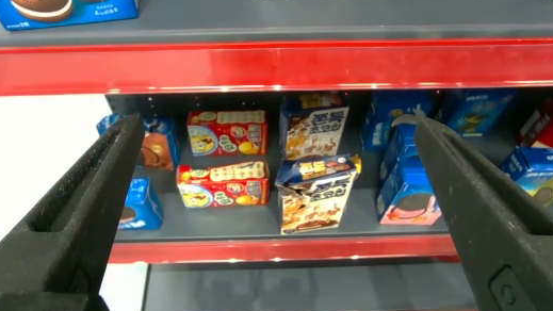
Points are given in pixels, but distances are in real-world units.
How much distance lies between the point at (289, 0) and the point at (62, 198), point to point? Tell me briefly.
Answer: Somewhere around 28.7 cm.
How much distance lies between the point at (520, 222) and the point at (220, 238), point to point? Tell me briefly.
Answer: Somewhere around 56.0 cm.
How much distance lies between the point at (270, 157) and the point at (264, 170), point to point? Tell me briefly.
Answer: Somewhere around 10.4 cm.
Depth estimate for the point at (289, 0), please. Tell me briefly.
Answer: Close to 31.6 cm.
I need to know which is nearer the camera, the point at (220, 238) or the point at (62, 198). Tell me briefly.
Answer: The point at (62, 198) is in front.
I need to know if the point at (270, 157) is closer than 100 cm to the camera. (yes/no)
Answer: Yes
